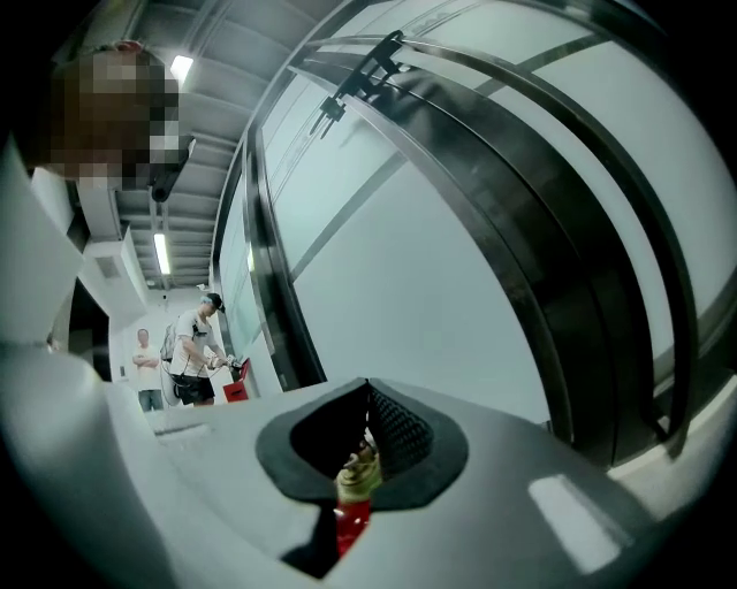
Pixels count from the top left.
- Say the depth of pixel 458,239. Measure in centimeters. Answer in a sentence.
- Along the camera's viewing axis, pixel 458,239 is 29.4 cm out.
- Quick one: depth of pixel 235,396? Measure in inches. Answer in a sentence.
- The z-distance from the camera to pixel 235,396 is 45.0 in.
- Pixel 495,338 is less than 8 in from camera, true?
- no
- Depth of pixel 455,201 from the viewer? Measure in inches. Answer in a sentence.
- The distance from the camera to pixel 455,201 is 8.1 in.
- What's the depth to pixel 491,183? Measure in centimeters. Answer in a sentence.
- Relative to the camera, pixel 491,183 sits at a depth of 24.1 cm.
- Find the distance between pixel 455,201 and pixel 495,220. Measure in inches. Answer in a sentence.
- The segment joining pixel 455,201 and pixel 495,220 has a length of 4.2 in.
